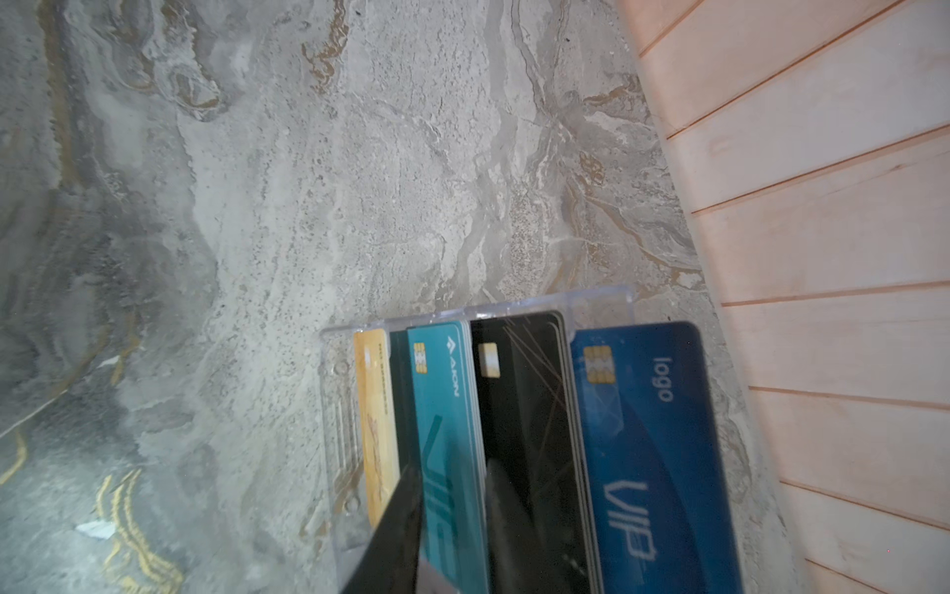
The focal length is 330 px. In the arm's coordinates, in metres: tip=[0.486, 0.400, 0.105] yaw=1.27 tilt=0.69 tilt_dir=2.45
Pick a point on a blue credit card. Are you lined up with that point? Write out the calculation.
Blue credit card: pixel (651, 446)
Going straight down, the gripper lands at: (423, 450)
Gap right in the image ≈ 0.058 m
Gap up in the image ≈ 0.008 m
Image right, in the arm's axes = (cos(yaw), sin(yaw)) = (cos(1.27), sin(1.27)) = (0.296, 0.955)
Image up, in the arm's axes = (-sin(yaw), cos(yaw)) = (-0.955, 0.296)
Move = gap right × image right + gap up × image up = 0.058 × (0.296, 0.955) + 0.008 × (-0.955, 0.296) = (0.010, 0.058) m
New position = tip + move = (0.486, 0.400) + (0.010, 0.058) = (0.496, 0.458) m
Distance to move = √(0.010² + 0.058²) = 0.059 m
Lined up (within 0.02 m)? 0.059 ≥ 0.02, so no
